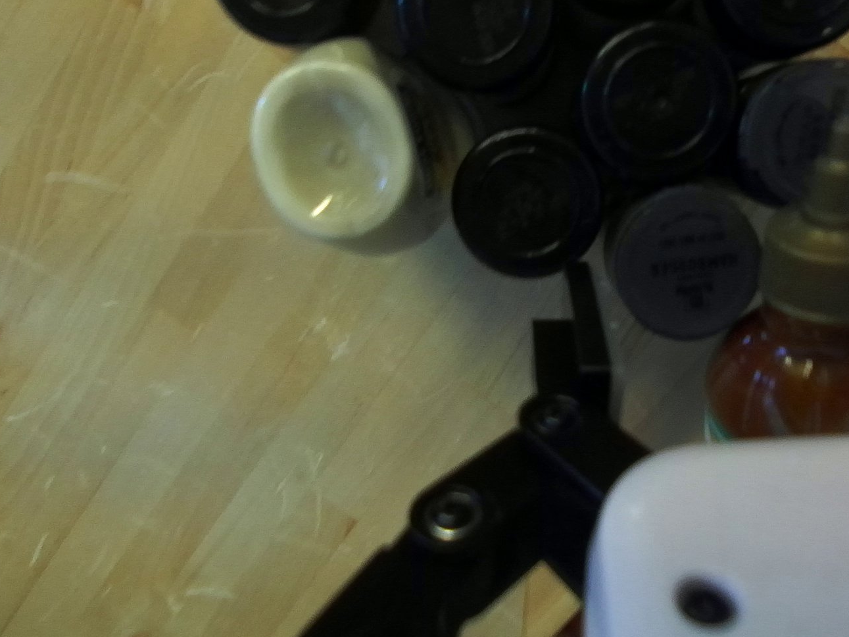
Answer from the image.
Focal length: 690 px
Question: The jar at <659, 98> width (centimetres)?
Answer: about 4.3 cm

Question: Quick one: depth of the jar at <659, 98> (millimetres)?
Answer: about 189 mm

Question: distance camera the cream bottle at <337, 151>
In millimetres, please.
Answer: about 169 mm

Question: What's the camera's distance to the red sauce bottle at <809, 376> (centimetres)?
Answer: about 18.5 cm

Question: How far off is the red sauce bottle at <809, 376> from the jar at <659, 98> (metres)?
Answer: about 0.085 m

